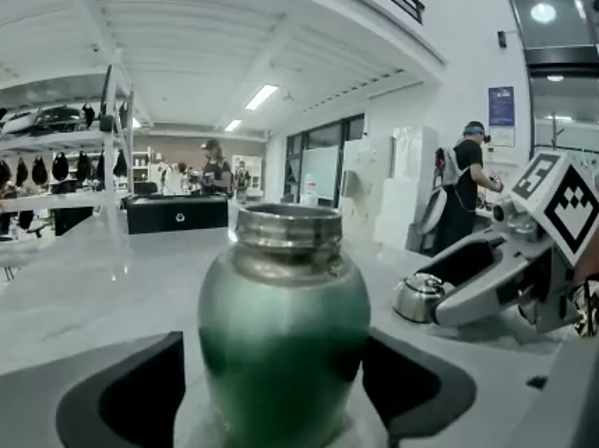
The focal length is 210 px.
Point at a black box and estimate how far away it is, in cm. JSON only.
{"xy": [150, 214], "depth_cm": 44.7}
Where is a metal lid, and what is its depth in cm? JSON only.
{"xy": [277, 226], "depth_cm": 8.5}
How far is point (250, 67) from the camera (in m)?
2.639
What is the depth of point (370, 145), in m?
2.821
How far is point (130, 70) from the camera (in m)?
2.424
